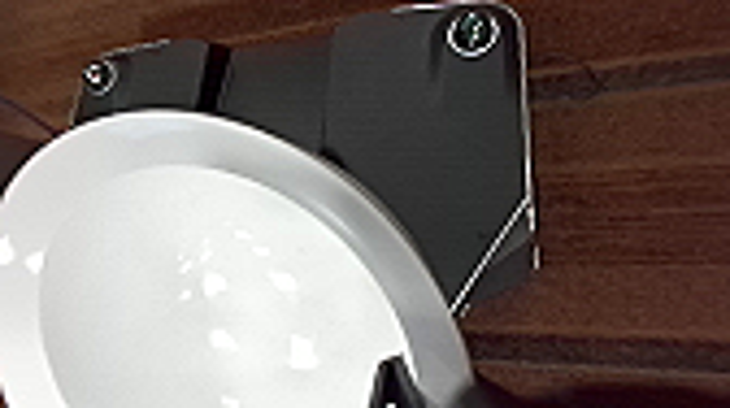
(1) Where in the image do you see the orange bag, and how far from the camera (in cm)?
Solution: I'd need a view that shows the orange bag, and this one doesn't.
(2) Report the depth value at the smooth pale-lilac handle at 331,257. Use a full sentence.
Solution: I can't find the smooth pale-lilac handle in this picture.
(3) Find a white bowl. Give the pixel, then the depth in cm.
Solution: 206,279, 15.2 cm
